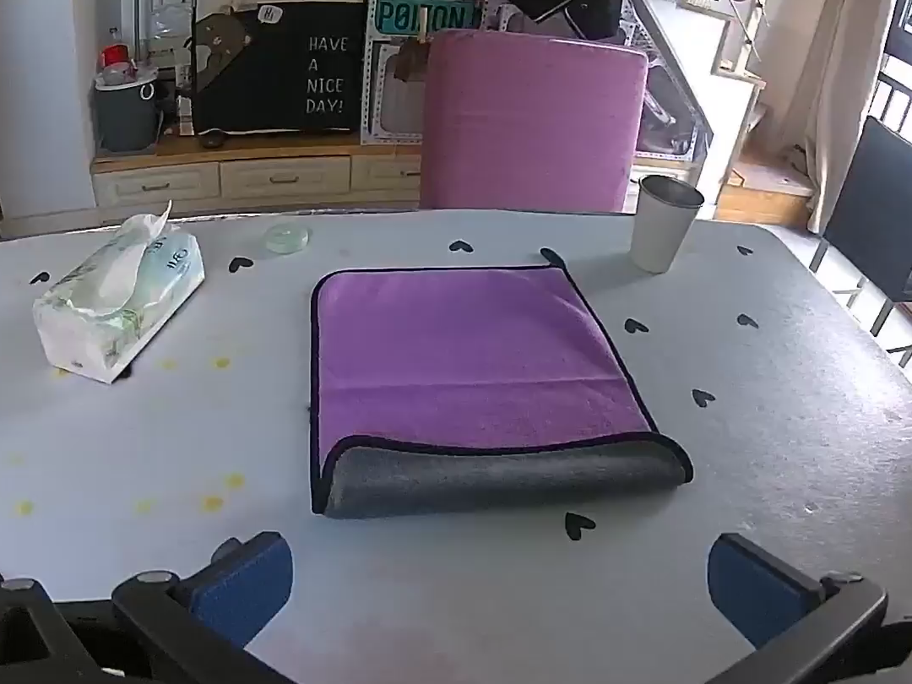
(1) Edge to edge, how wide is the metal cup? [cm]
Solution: 6.7 centimeters
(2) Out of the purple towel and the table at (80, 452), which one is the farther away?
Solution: The purple towel
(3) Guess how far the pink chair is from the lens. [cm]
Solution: 197.4 centimeters
